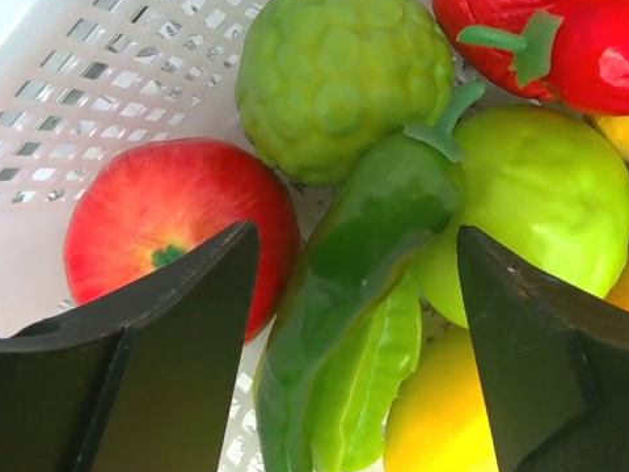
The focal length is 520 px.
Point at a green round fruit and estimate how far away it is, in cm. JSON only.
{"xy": [346, 62], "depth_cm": 14.1}
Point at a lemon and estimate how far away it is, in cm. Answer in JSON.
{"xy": [439, 442], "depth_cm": 18.0}
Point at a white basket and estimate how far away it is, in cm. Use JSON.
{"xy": [98, 45], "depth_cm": 13.8}
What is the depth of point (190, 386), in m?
0.10
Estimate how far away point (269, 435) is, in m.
0.17
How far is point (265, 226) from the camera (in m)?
0.16
